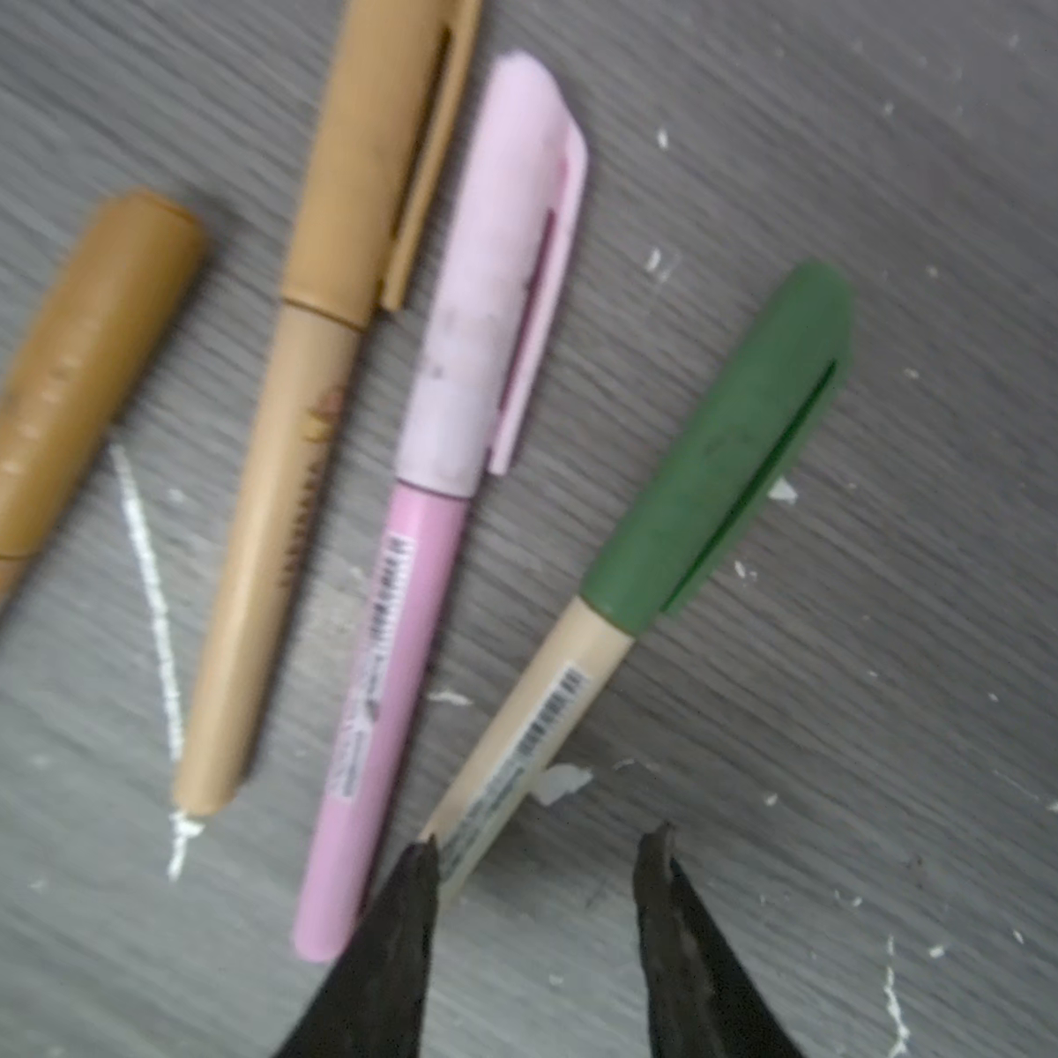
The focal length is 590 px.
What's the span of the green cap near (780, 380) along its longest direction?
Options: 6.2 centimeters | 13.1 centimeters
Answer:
6.2 centimeters
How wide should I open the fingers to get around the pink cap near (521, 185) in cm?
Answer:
1.8 centimeters.
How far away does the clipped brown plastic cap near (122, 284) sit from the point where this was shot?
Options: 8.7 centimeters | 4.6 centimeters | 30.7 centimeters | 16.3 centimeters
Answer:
8.7 centimeters
